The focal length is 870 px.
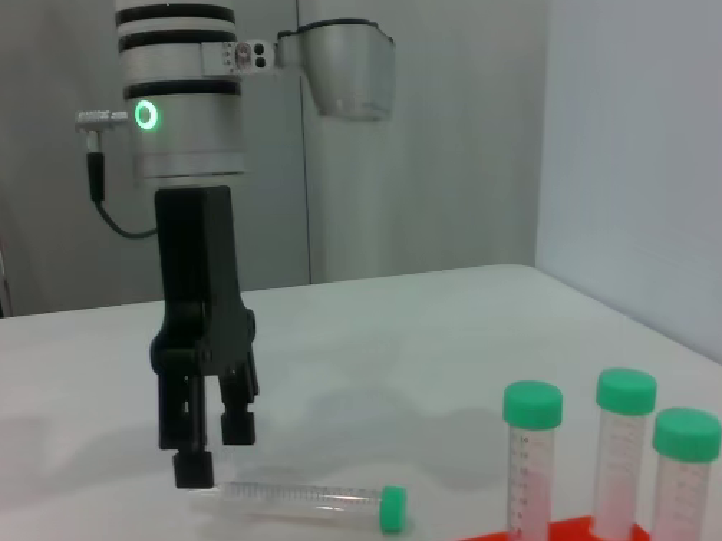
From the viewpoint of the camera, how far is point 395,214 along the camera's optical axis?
1460mm

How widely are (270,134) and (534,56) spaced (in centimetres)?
105.8

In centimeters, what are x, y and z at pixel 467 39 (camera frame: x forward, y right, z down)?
(113.7, 13.7, -29.8)

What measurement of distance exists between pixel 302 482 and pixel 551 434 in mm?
245

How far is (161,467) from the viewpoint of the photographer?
0.55 metres

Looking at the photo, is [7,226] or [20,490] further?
[7,226]

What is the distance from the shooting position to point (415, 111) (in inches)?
52.50

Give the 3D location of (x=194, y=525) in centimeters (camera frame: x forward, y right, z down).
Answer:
(48.5, -9.3, 14.3)

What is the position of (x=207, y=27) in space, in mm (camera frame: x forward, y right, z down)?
(396, -69, -109)

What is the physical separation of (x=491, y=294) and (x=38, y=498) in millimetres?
502

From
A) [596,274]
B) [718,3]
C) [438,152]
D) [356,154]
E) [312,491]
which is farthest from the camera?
[356,154]

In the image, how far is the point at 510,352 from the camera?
0.74m

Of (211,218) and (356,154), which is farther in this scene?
(356,154)

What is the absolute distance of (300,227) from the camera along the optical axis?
201.0 centimetres

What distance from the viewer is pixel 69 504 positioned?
50.6cm

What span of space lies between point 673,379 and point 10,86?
5.160 feet

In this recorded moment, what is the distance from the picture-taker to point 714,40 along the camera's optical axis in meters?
0.68

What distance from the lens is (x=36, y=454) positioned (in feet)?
1.84

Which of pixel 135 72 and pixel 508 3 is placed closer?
pixel 135 72

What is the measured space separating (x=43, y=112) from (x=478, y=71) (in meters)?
1.12

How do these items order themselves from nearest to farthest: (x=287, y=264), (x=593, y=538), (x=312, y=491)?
1. (x=593, y=538)
2. (x=312, y=491)
3. (x=287, y=264)

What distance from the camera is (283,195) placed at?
1.99 metres

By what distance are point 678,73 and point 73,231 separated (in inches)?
60.77
